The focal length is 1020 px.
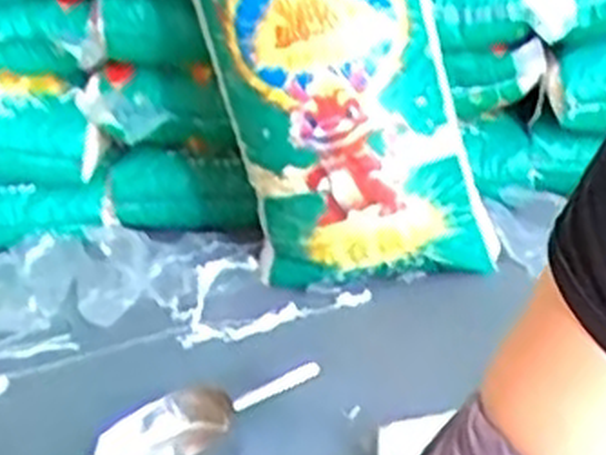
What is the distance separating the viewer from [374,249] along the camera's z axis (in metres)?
1.426

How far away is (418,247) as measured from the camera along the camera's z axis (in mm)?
1441

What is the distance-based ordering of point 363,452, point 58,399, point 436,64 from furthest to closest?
point 436,64 > point 58,399 > point 363,452

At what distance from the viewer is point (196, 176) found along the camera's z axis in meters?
1.719

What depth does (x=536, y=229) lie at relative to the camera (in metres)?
1.560

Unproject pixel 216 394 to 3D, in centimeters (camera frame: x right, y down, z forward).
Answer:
(-10.2, 19.9, 123.3)

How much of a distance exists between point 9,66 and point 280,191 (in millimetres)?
583

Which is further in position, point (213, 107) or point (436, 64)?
point (213, 107)

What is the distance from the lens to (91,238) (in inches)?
64.96

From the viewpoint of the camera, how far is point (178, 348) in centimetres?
139.9

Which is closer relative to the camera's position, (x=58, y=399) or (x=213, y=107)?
(x=58, y=399)

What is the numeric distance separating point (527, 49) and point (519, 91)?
96 millimetres

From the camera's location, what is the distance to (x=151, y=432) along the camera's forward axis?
1.192m

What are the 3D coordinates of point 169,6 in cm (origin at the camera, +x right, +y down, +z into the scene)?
(-21.0, -35.1, 164.1)

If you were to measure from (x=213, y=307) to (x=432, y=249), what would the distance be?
32.1 cm

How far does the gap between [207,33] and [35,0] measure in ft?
1.202

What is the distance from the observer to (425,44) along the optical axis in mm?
1452

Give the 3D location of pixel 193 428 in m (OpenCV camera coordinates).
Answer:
(-0.127, 0.235, 1.211)

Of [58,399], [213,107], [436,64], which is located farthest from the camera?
[213,107]

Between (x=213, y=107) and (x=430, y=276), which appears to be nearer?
(x=430, y=276)

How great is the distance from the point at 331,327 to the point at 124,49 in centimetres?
61.7

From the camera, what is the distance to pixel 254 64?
144.9 centimetres

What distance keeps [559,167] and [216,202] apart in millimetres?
560
